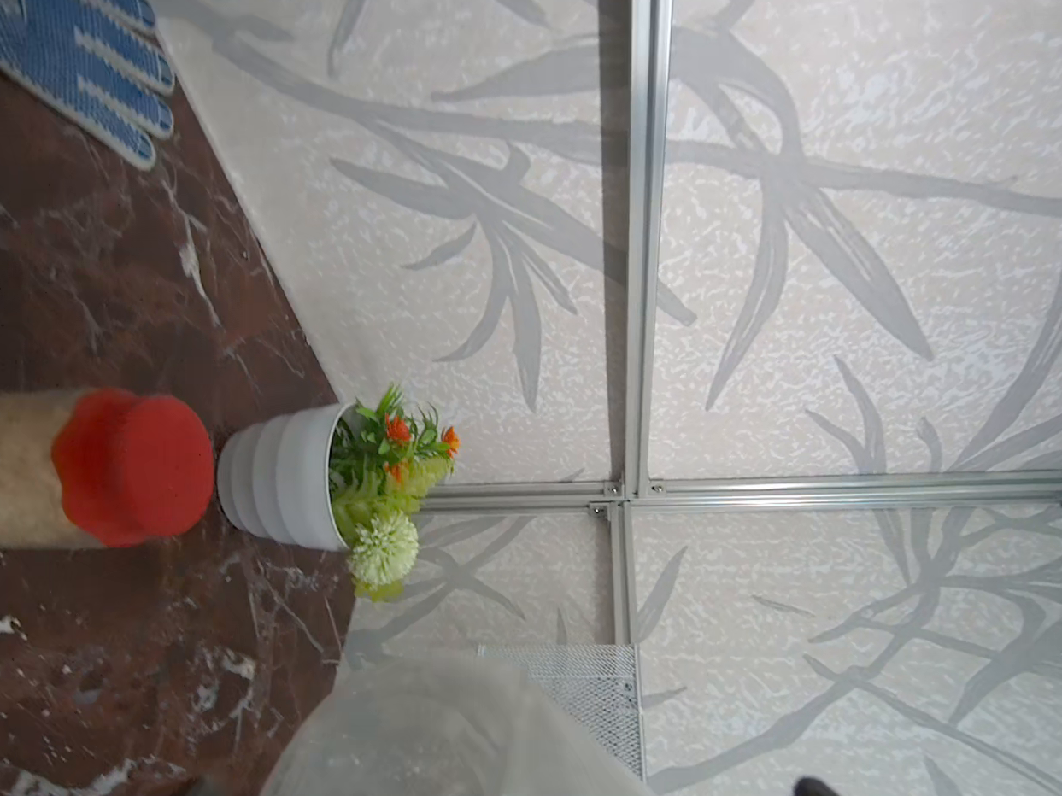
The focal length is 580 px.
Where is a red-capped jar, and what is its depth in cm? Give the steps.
Position in the image: (49, 471)
Opposite edges: (46, 390), (46, 548)
Size in the image = 548 - 390 = 158 px
Real size ≈ 7.0 cm
Distance from the camera = focal length * real size / size in the image = 580 * 7.0 / 158 = 25.7 cm
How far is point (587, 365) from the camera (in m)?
0.711
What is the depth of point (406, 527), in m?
0.506
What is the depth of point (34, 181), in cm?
35.1
